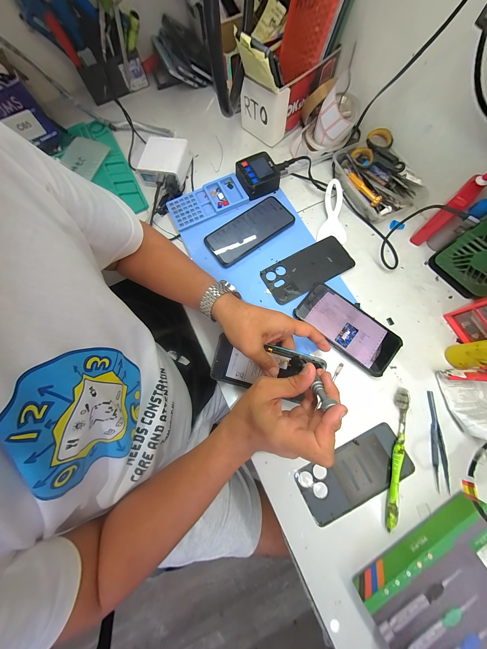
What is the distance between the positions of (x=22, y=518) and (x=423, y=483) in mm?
456

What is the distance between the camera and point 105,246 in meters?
0.266

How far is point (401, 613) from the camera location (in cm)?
24.0

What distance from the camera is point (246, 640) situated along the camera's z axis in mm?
872

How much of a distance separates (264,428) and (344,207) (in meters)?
0.431

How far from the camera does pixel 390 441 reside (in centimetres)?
31.1

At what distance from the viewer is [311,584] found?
10.90 inches

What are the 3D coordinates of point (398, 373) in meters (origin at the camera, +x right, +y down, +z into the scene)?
(0.247, 0.079, 0.335)

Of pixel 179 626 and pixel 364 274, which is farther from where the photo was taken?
pixel 179 626

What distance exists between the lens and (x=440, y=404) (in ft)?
1.052

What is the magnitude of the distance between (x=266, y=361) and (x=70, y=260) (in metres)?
0.244

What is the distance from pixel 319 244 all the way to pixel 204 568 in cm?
135.9

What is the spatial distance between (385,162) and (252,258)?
31.0 centimetres

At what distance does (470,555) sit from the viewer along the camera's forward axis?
252 millimetres

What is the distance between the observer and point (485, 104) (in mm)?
253

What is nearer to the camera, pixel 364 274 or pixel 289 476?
pixel 289 476

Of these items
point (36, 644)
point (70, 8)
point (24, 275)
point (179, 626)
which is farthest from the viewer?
point (179, 626)

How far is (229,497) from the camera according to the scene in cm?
46.0

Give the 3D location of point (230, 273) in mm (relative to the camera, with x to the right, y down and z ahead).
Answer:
(-24, -93, 379)

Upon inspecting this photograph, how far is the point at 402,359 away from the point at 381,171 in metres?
0.353

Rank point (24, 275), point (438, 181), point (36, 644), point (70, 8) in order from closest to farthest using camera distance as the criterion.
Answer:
point (24, 275), point (36, 644), point (438, 181), point (70, 8)

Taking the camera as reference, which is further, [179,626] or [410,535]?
[179,626]

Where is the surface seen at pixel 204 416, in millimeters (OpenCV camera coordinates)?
(-89, 207, 473)
